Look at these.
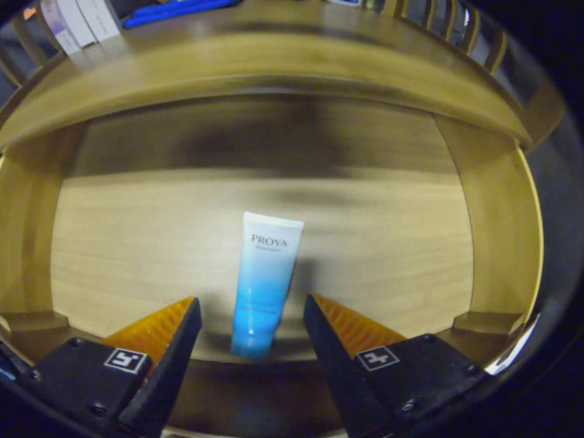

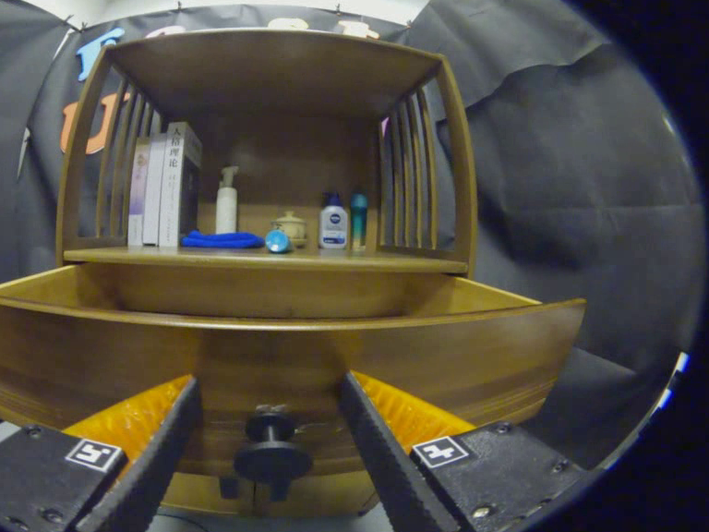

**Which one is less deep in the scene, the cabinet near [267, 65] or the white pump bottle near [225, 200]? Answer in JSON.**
{"result": "cabinet"}

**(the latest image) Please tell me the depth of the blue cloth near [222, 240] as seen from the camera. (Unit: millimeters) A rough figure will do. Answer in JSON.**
{"result_mm": 470}

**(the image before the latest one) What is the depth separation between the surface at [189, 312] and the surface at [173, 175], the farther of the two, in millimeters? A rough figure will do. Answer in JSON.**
{"result_mm": 68}

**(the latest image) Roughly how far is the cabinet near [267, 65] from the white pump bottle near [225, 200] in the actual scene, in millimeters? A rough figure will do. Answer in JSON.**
{"result_mm": 325}

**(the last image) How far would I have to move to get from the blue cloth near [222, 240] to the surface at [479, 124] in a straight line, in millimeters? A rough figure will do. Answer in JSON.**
{"result_mm": 923}

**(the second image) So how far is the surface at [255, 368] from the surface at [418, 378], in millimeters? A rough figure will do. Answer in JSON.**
{"result_mm": 92}

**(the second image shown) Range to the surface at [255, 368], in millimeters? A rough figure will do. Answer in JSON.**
{"result_mm": 129}

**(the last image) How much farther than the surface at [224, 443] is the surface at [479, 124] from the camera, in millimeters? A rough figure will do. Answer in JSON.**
{"result_mm": 709}

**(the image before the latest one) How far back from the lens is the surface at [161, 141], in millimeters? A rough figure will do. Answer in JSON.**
{"result_mm": 192}

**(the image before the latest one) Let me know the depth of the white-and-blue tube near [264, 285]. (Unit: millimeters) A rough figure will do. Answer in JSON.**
{"result_mm": 151}

